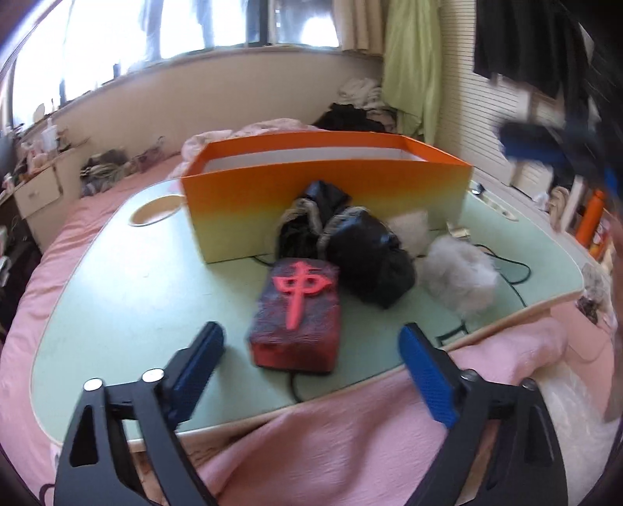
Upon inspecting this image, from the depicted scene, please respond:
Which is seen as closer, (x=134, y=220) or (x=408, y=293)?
(x=408, y=293)

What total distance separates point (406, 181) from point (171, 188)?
0.330m

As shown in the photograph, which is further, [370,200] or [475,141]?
[475,141]

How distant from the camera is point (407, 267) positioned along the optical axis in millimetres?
119

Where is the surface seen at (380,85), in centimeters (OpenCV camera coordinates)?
(42.2, -103.5, 109.7)

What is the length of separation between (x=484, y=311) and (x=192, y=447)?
0.181m

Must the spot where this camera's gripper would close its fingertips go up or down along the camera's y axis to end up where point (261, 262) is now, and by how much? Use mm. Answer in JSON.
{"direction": "up", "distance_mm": 33}

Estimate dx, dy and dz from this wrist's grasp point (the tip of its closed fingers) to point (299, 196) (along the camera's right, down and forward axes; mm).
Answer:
(-6, -75, 18)

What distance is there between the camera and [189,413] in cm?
6.3

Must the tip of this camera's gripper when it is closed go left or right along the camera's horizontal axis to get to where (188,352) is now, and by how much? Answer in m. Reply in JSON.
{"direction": "left", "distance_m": 0.047}

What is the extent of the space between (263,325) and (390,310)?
7.5 centimetres

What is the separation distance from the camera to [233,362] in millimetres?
107

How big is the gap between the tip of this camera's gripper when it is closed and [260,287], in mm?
40

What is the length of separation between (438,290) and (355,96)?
139.9 cm

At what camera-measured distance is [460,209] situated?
0.203 metres

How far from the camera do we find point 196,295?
0.143m

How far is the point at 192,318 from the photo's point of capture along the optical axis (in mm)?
128

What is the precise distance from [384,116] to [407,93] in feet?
0.730

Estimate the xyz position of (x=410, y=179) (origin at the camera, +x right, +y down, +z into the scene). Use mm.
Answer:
(78, -62, 166)

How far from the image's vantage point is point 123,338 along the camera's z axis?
4.44 inches

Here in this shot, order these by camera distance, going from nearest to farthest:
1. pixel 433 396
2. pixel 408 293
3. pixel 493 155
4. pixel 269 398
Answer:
pixel 433 396
pixel 269 398
pixel 408 293
pixel 493 155

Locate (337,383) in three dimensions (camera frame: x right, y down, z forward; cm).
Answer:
(1.3, 5.7, 9.8)

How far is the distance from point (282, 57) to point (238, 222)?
1331 millimetres

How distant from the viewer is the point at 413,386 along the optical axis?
0.093 meters

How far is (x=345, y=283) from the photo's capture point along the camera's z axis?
5.71 inches

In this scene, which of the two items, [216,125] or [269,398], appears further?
[216,125]

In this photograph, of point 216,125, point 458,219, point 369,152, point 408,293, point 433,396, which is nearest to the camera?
point 433,396
